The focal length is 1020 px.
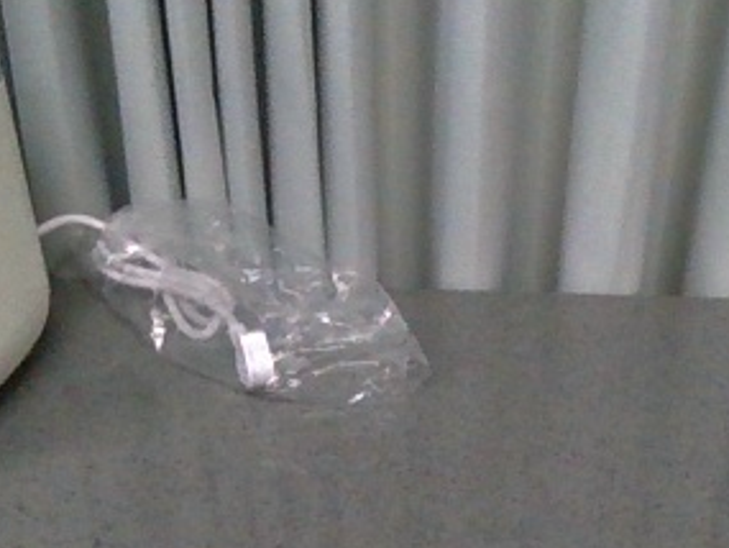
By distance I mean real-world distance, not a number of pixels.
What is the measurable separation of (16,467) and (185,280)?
179 mm

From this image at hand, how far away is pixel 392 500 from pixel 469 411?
0.098 m

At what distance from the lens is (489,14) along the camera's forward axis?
25.23 inches

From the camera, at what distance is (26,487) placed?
19.75 inches

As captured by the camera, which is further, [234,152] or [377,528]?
[234,152]

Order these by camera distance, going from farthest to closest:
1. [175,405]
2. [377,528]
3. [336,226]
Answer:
[336,226] > [175,405] > [377,528]

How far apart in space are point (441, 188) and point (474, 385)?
0.559ft

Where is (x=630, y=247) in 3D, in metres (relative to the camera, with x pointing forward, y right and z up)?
(0.705, 0.184, 0.018)

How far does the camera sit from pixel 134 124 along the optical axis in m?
0.685

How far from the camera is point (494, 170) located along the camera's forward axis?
0.693 metres

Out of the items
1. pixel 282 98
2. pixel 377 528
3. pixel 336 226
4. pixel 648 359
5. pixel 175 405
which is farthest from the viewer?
pixel 336 226

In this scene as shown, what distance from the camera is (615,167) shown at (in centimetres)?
67.9

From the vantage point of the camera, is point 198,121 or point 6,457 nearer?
point 6,457

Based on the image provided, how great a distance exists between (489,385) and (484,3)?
0.760 ft

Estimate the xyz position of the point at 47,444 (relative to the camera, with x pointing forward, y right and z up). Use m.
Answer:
(0.539, -0.167, -0.090)

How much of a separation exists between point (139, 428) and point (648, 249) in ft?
1.246

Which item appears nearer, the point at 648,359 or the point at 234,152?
the point at 648,359

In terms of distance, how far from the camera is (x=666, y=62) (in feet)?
2.140

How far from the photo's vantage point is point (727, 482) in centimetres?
50.0

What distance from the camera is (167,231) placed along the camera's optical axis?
0.689m

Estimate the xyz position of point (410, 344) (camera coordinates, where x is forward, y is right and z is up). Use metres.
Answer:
(0.608, 0.028, -0.043)

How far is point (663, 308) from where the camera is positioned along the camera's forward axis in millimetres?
695

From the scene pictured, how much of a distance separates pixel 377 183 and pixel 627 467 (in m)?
0.285
